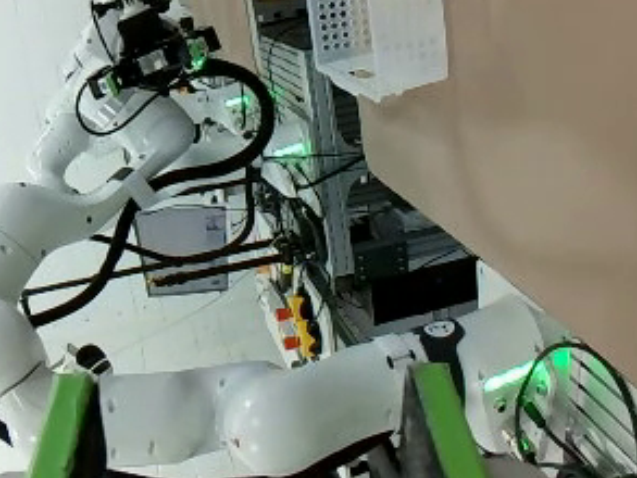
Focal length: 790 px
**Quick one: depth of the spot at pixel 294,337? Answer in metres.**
Approximately 2.24 m.

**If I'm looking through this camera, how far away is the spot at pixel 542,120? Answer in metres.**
Its depth is about 0.58 m.

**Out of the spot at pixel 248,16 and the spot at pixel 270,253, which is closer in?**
The spot at pixel 248,16, I think.

